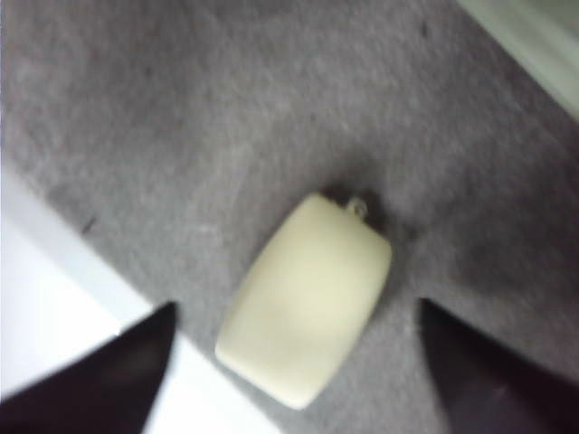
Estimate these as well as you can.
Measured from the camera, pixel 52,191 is 163 mm away.
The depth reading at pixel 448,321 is 106 mm.
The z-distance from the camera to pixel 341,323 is 108 mm.
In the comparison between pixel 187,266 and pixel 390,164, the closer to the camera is pixel 390,164.
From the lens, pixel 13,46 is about 152 mm away.
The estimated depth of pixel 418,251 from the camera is 137 mm.
